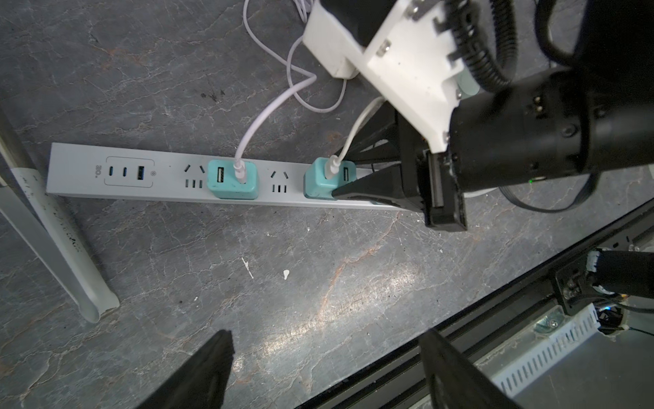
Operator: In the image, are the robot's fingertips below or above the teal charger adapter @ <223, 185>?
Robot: below
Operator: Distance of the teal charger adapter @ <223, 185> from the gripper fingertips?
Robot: 15.0 cm
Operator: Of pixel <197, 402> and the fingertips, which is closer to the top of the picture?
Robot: the fingertips
